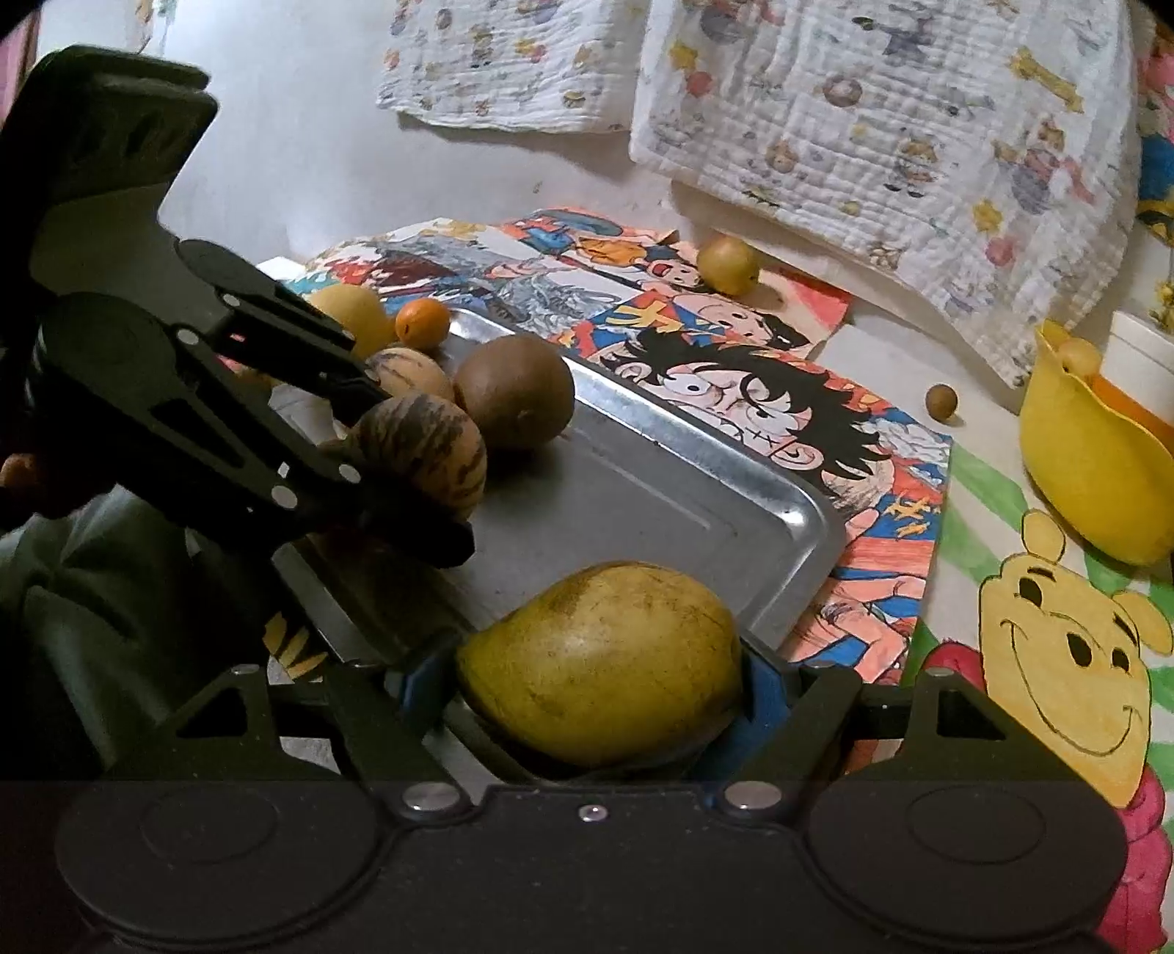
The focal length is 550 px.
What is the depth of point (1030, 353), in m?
0.347
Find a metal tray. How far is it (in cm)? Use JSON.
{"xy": [637, 481], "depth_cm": 25.5}
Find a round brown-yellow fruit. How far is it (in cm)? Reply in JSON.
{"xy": [621, 664], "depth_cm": 10.4}
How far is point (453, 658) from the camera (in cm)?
12.3
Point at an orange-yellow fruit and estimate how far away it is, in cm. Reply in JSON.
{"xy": [422, 323], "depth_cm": 30.6}
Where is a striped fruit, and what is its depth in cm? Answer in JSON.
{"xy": [422, 439], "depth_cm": 15.3}
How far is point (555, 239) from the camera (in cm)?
51.3
